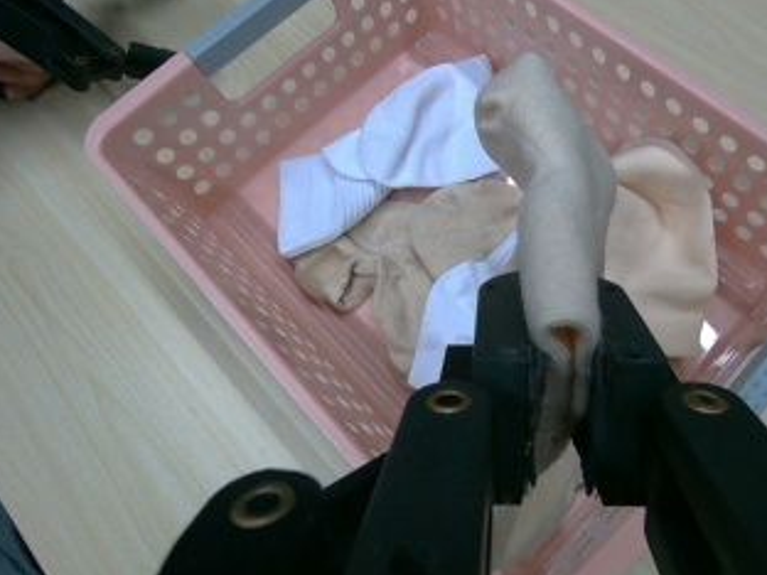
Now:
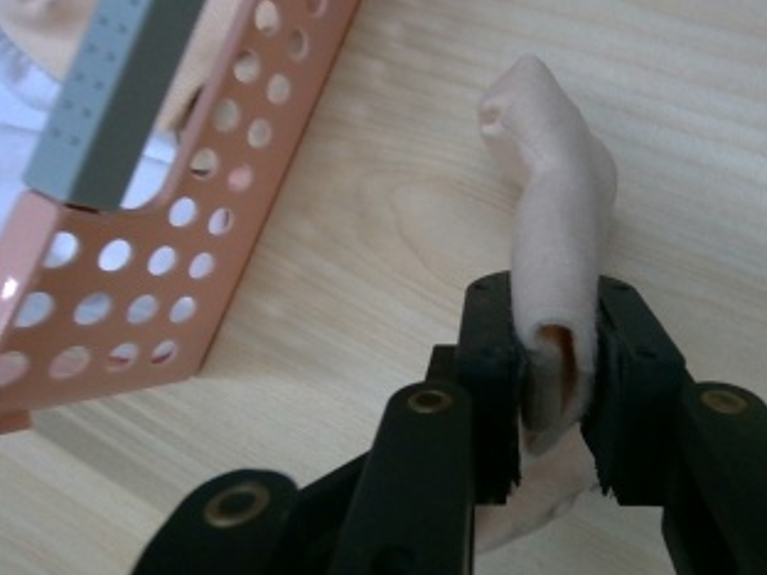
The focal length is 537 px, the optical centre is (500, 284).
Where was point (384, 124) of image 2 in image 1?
hidden
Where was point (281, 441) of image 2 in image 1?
out of view
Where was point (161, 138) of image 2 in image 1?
hidden
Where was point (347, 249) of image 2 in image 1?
hidden
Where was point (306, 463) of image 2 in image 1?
out of view
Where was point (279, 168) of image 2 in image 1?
hidden
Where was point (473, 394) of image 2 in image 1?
on the gripper
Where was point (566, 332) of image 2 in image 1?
on the gripper
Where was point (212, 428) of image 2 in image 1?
out of view
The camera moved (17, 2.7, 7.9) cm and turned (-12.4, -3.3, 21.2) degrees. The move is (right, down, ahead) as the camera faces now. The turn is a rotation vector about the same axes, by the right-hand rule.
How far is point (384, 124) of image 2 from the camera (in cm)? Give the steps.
Same point in image 1: hidden, so can't triangulate
Depth by eye ≈ 18.1 cm
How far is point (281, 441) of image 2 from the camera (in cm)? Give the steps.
Same point in image 1: out of view, so can't triangulate
Depth by eye ≈ 18.1 cm
